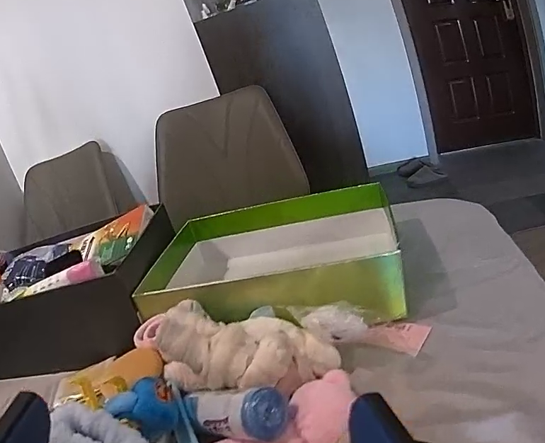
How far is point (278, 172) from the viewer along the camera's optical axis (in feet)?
4.27

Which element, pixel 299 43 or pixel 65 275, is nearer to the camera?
pixel 65 275

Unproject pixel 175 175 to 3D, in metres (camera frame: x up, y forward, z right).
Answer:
(0.149, 1.341, -0.301)

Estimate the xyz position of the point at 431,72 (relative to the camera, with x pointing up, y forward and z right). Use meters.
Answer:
(1.037, 2.744, 1.112)

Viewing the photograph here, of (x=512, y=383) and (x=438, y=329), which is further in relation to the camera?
(x=438, y=329)

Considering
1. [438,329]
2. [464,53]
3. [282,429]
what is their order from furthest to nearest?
[464,53]
[438,329]
[282,429]

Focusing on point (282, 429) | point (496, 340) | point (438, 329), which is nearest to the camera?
point (282, 429)

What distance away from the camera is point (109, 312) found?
1.419 feet

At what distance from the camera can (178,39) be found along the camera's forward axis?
130.1 centimetres

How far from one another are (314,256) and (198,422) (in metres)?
0.31

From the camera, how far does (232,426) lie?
0.27 m

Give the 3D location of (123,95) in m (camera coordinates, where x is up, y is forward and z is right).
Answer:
(0.442, 1.385, -0.491)

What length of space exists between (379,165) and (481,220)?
8.007 feet

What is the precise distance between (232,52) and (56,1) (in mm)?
652

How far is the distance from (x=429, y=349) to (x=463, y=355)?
0.105 feet

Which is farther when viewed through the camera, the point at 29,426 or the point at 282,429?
the point at 282,429

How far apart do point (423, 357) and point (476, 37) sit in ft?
9.71

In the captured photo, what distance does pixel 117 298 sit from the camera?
426 mm

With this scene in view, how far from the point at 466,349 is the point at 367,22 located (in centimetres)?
261.3

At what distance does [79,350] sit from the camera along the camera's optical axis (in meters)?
0.46

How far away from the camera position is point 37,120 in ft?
4.69

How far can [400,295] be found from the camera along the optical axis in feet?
1.27

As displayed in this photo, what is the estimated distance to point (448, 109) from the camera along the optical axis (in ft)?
9.27
